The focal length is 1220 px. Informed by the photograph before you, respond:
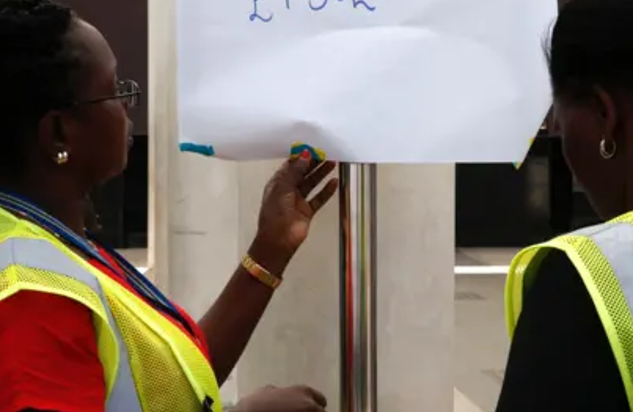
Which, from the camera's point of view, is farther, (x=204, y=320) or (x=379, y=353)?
(x=379, y=353)

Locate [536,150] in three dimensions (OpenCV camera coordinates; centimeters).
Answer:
(214, -54, 1183)

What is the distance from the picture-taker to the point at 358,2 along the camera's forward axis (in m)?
1.99

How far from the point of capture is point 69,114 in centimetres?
160

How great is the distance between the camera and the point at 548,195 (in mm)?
12000

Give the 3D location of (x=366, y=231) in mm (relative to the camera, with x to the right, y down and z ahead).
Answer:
(89, 46, 2168)

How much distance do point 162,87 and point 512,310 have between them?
4.59 metres

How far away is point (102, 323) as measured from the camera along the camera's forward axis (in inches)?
57.0

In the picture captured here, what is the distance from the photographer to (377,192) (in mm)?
2417

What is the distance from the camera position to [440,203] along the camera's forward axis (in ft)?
8.12

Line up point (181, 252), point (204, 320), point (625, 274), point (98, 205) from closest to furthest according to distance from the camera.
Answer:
point (625, 274) < point (204, 320) < point (181, 252) < point (98, 205)

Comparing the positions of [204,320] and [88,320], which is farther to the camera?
[204,320]

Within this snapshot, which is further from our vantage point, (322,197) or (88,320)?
(322,197)

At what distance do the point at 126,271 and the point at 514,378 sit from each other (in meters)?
0.64

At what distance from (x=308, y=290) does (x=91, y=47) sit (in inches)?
36.8

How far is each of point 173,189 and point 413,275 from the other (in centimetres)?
269

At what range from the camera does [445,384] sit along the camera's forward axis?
252 centimetres

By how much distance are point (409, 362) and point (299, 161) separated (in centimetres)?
61

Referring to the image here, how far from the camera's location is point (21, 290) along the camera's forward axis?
1.41 m

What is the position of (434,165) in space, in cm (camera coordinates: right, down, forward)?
(24, -8, 245)

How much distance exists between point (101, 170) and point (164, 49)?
432 cm

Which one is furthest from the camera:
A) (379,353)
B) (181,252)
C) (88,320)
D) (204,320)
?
(181,252)

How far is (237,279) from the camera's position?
2.06 meters
